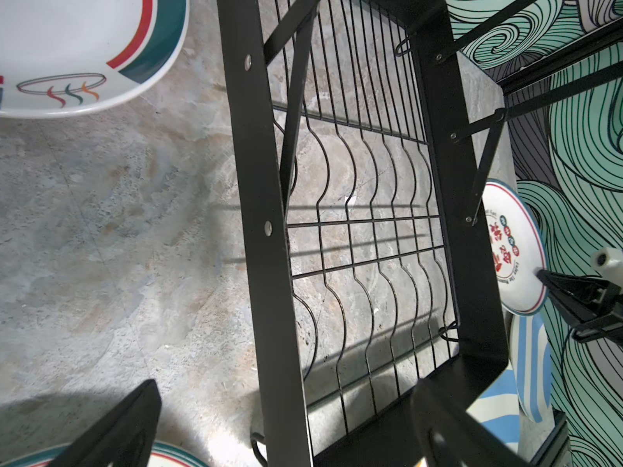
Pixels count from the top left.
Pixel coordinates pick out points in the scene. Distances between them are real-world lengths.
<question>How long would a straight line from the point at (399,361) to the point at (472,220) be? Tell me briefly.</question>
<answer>Looks like 17.3 centimetres.</answer>
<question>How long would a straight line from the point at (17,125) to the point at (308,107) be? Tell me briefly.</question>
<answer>Looks like 20.5 centimetres.</answer>
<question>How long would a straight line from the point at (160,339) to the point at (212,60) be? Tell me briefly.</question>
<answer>Looks like 19.6 centimetres.</answer>
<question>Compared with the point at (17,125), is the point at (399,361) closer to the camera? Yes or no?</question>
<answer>No</answer>
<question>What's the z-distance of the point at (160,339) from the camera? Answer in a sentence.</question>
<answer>I'd say 15.4 centimetres.</answer>
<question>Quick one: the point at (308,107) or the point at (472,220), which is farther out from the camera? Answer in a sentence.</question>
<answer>I think the point at (472,220).</answer>
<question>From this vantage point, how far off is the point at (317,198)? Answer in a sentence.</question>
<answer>It's roughly 24.1 centimetres from the lens.</answer>
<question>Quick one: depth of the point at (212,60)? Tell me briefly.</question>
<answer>Roughly 20.1 centimetres.</answer>
